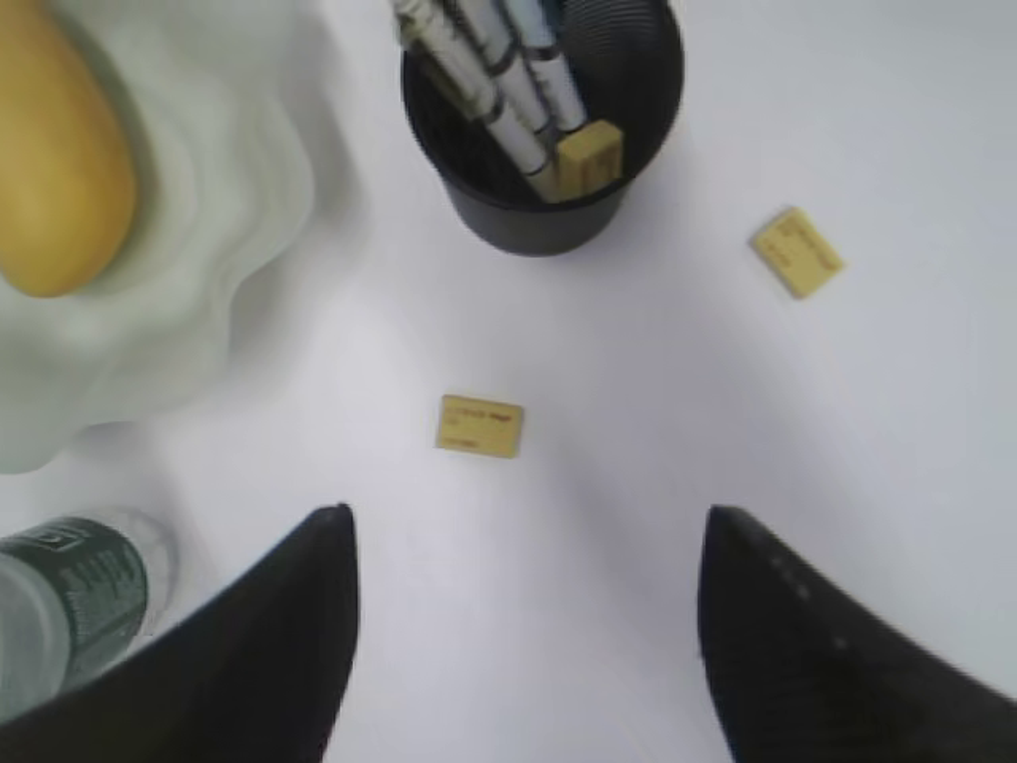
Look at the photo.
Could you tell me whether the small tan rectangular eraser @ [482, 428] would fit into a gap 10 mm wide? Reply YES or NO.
NO
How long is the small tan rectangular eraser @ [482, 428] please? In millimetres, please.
approximately 32 mm
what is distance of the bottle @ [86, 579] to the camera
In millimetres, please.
approximately 255 mm
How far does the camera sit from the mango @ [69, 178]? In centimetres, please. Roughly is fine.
approximately 28 cm
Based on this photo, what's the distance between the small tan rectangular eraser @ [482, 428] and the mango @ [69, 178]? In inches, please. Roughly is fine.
approximately 7 in
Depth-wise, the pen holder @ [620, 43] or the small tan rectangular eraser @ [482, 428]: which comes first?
the pen holder
